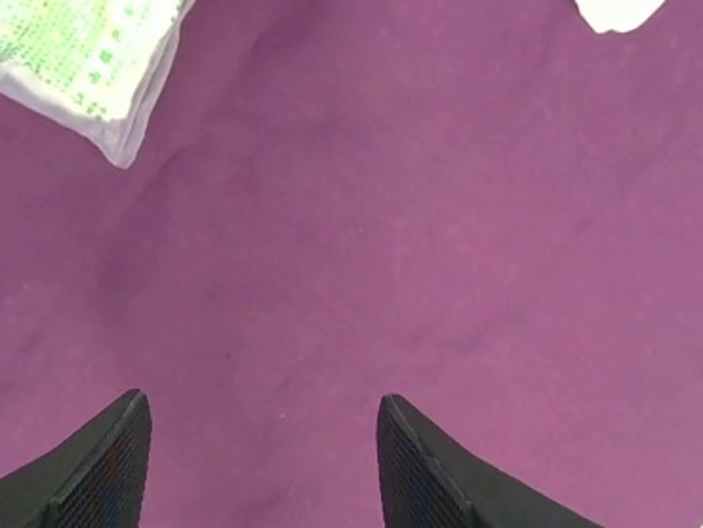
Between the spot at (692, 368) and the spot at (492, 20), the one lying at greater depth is the spot at (692, 368).
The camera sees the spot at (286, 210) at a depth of 10.9 in.
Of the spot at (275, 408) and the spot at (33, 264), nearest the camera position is the spot at (33, 264).
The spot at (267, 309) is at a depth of 11.2 in.
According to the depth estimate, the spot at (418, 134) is 11.2 in from the camera.
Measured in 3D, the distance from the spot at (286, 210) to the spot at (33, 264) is 3.7 in.
